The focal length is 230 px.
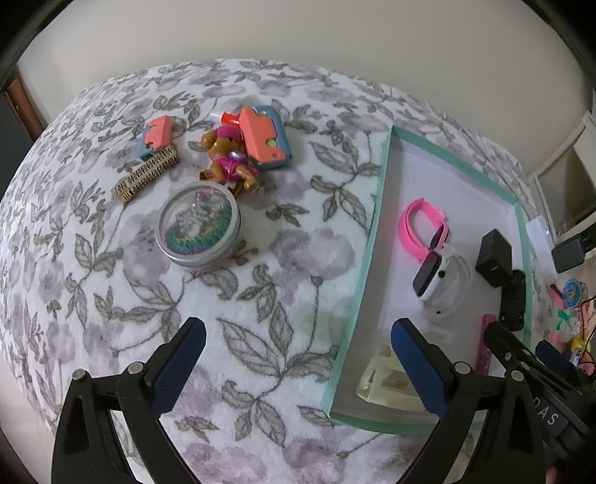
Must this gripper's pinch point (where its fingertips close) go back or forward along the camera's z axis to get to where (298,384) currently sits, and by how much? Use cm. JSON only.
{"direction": "forward", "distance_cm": 2.2}

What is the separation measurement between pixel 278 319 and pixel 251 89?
31.7 cm

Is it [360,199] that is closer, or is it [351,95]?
[360,199]

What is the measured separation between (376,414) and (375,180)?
0.728 ft

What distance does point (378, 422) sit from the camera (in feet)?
0.422

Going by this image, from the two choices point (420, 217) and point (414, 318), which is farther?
point (420, 217)

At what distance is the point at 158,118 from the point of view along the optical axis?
0.710 feet

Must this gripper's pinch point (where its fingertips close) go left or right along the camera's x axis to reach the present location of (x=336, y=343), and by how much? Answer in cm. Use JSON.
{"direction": "right", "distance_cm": 3.0}

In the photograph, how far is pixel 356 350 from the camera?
0.530 ft

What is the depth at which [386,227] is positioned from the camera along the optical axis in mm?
200

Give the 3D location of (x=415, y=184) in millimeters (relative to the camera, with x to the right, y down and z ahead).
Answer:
(132, -80, 223)

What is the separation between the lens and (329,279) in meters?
0.182

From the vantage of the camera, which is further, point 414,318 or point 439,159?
point 439,159

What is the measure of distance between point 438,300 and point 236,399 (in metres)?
0.180

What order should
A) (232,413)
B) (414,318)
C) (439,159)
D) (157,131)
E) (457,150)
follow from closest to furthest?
(232,413) < (414,318) < (157,131) < (439,159) < (457,150)

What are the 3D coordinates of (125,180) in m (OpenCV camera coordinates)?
(-0.185, -0.082, 0.186)

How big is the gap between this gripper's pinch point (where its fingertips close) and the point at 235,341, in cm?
6.2

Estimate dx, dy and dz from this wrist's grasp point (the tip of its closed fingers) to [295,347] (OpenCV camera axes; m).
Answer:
(-0.001, 0.034, 0.031)

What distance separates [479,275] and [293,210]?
0.693ft

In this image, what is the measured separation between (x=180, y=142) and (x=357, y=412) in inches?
12.92

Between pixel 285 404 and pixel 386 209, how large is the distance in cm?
19.3

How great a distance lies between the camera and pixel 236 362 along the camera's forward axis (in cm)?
15.4

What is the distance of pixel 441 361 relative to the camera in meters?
0.071

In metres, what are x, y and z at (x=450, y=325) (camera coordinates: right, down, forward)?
(0.142, 0.065, 0.172)

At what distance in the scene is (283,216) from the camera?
0.198 meters

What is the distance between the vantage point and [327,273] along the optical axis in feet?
0.602

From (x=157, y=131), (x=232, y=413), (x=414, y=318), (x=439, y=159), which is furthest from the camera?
(x=439, y=159)
